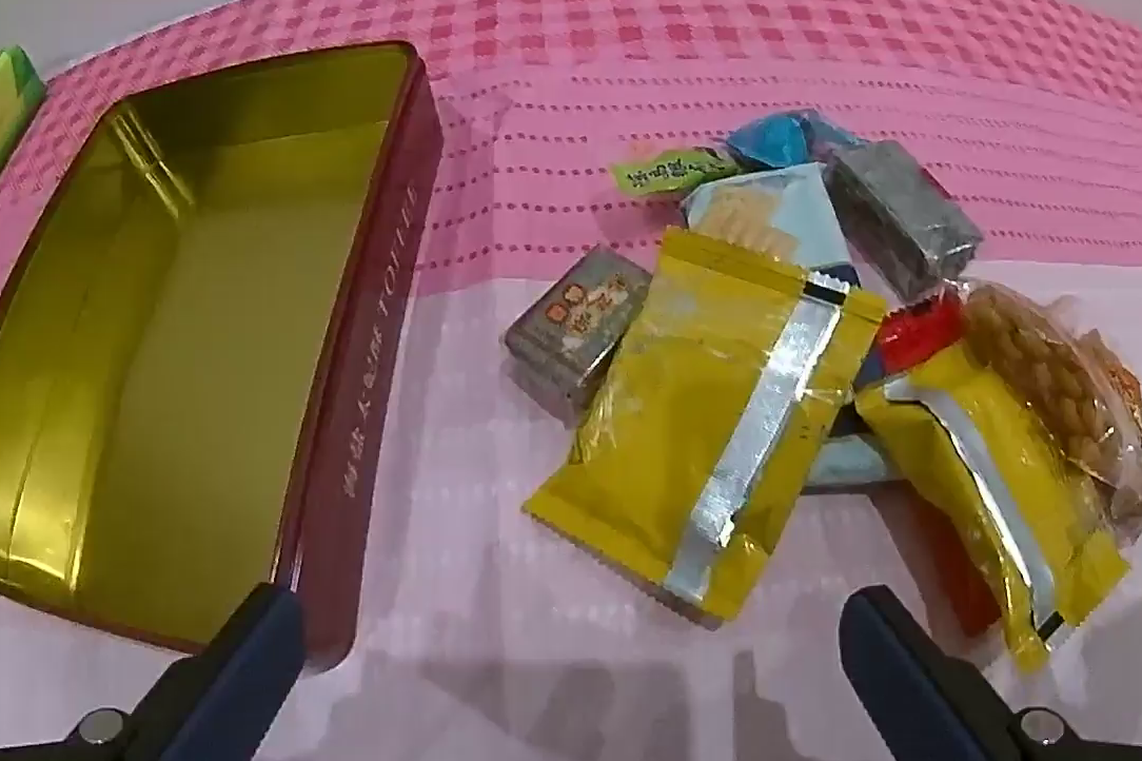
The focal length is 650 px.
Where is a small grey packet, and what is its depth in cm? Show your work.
Pixel: (573, 332)
Opposite edges: (534, 303), (613, 351)
Span in the image = √((613 - 534)² + (351 - 303)²) = 92 px
Physical span ≈ 3.0 cm
Distance from the camera = focal length × physical span / span in the image = 650 × 3.0 / 92 = 21.2 cm
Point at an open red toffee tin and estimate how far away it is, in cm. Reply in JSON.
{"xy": [183, 343], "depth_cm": 23.3}
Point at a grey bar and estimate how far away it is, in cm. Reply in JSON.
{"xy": [900, 216], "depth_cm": 20.9}
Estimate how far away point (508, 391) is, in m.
0.214
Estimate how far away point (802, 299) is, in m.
0.174
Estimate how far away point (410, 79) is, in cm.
22.1
